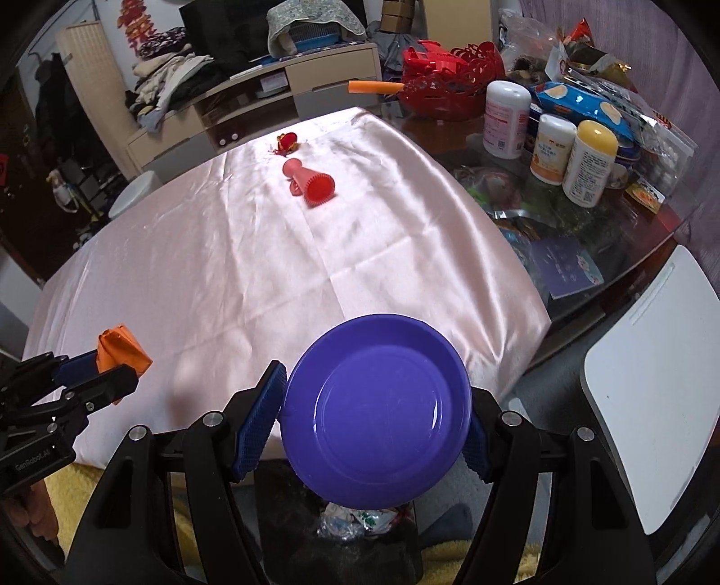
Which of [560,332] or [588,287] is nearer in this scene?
[588,287]

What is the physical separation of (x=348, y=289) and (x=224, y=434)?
0.532 ft

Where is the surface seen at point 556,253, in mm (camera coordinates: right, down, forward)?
(314, -68, 356)

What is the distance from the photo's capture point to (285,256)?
25.6 cm

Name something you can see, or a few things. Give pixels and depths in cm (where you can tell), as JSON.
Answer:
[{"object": "bin", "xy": [360, 527], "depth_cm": 37.3}, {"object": "white chair", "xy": [652, 386]}, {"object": "red basket", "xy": [450, 85], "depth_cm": 30.3}, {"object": "purple plastic plate", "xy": [378, 413], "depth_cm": 10.1}]

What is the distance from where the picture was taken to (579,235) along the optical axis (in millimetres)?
238

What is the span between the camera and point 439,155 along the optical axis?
34.6cm

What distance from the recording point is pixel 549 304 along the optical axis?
323mm

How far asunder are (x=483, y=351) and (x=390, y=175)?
22.2 cm

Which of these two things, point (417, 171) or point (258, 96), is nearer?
point (417, 171)

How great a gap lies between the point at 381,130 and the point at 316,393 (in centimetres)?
37.5

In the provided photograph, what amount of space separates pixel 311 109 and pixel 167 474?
1.61 meters

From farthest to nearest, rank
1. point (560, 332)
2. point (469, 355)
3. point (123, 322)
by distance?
point (560, 332), point (123, 322), point (469, 355)

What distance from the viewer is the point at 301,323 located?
0.21m

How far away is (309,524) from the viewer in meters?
0.37

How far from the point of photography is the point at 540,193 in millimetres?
274

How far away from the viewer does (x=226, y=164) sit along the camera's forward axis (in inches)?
16.64

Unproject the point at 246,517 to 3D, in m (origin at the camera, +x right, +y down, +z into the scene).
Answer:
(-0.242, 0.477, 0.416)
